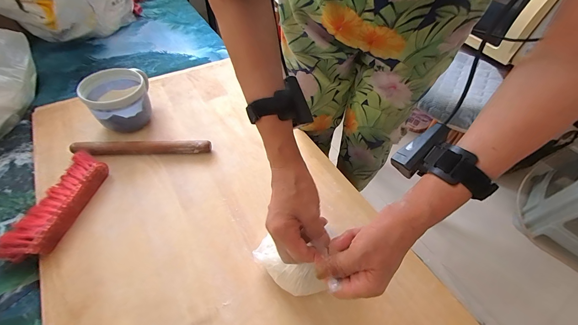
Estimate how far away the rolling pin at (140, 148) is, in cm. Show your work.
Edge pixels: (69, 149), (211, 146)
Real size ≈ 29.0 cm
Size in pixels = √((211 − 69)² + (149 − 146)²) = 142 px
Focal length ≈ 260 px
Distance = focal length × real size ÷ size in pixels = 260 × 29.0 ÷ 142 = 53.1 cm
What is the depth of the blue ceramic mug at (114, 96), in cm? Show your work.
Edge pixels: (77, 96), (149, 96)
Real size ≈ 15.4 cm
Size in pixels = 149 − 77 = 72 px
Distance = focal length × real size ÷ size in pixels = 260 × 15.4 ÷ 72 = 55.6 cm
